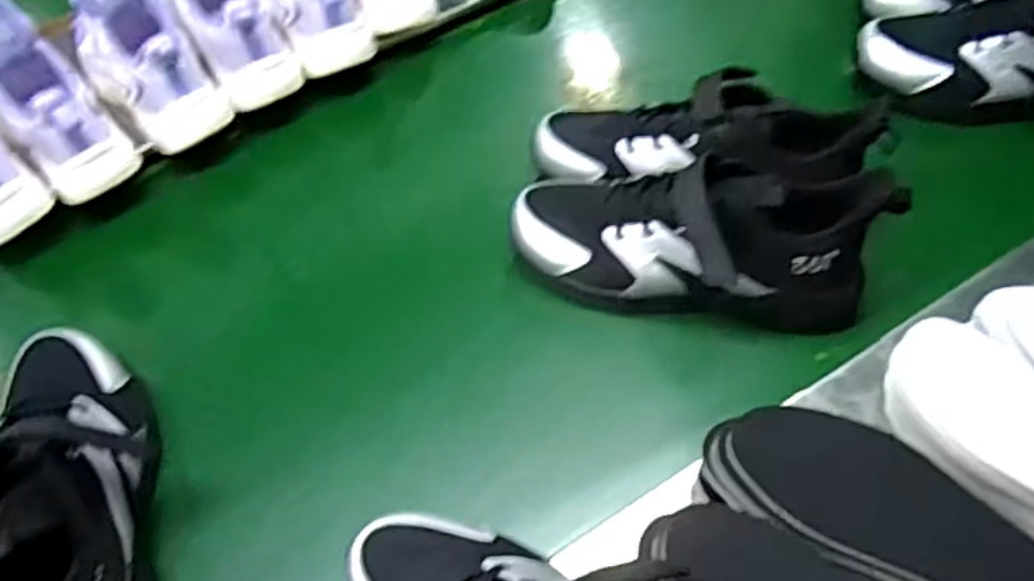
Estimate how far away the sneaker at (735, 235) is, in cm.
63.2
